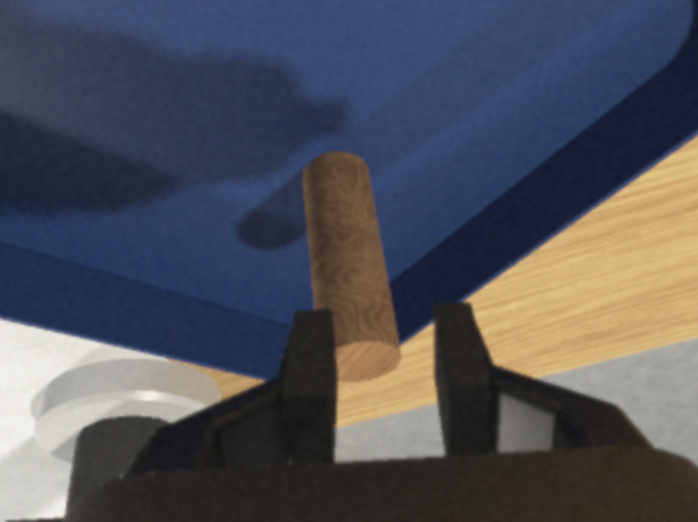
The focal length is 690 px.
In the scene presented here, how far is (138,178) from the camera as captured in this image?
0.812 ft

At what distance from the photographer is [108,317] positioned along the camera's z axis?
0.911 ft

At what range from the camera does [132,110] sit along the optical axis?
0.731 feet

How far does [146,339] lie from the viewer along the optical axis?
0.930 feet

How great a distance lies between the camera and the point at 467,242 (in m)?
0.28

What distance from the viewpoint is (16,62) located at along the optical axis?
0.20 meters

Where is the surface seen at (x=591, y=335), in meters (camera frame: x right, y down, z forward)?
(0.138, 0.041, 0.391)

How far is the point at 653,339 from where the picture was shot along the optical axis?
1.326ft

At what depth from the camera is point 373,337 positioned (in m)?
0.20

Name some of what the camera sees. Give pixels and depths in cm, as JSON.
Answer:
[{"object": "tray", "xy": [262, 4], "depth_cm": 19.6}, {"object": "cylinder", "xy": [349, 265], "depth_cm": 21.7}]
